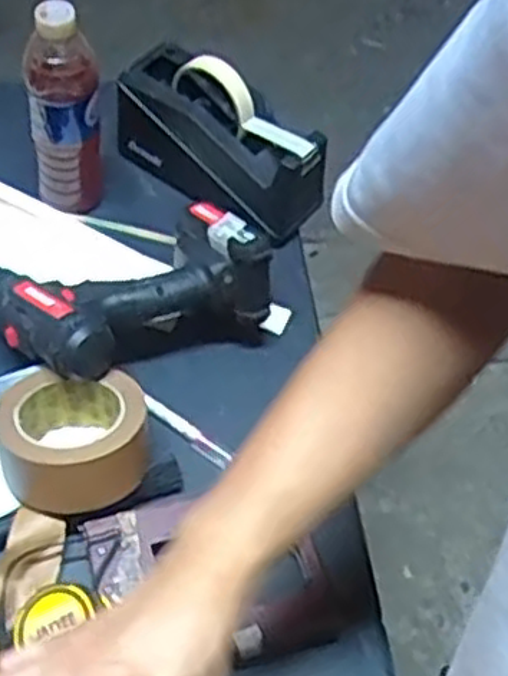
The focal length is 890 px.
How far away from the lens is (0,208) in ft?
2.88

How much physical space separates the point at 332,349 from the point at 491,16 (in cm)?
19.4

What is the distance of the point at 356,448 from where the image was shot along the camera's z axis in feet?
1.48

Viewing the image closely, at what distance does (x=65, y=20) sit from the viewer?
0.70 meters

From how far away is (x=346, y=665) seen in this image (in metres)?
0.62

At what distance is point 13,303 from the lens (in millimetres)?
680

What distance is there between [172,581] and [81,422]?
11.09 inches

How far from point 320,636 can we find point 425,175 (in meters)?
0.38

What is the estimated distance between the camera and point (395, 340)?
0.45 meters

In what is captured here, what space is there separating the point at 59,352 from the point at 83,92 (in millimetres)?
238

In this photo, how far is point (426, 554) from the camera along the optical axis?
1459 millimetres

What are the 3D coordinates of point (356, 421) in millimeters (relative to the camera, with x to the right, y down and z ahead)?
(50, 42, 450)

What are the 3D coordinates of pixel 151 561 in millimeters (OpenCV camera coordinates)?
(-74, 161, 633)

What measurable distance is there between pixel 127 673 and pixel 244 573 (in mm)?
76

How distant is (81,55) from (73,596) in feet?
1.40

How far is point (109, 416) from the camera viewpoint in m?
0.69

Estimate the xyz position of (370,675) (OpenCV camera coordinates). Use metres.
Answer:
(0.080, 0.235, 0.623)

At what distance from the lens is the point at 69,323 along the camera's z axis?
0.65m
